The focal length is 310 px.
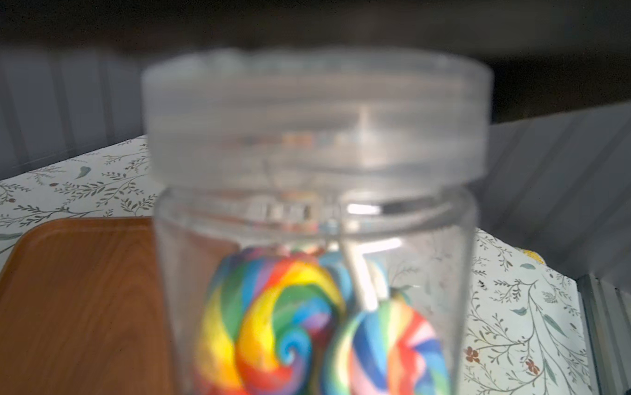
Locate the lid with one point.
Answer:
(315, 118)

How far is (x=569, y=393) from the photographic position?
1.215ft

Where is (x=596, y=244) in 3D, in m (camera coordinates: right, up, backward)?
(0.468, -0.072, -0.532)

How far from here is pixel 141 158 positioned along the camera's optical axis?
0.477m

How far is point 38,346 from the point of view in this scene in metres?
0.264

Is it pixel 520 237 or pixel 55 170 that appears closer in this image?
pixel 55 170

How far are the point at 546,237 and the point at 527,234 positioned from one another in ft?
0.090

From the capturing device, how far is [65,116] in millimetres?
418

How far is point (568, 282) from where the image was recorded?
0.517 m

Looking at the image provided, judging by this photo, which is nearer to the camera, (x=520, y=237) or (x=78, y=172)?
(x=78, y=172)

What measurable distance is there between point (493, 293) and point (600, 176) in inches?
9.73

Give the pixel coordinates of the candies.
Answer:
(276, 339)

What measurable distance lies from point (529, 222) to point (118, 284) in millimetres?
634

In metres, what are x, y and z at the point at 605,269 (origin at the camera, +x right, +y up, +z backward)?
(0.489, -0.113, -0.541)

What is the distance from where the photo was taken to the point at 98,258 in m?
0.335

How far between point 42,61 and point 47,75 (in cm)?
1.6

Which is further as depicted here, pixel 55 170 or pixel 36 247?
pixel 55 170

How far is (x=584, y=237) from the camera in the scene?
536 mm

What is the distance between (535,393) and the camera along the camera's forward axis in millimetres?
361
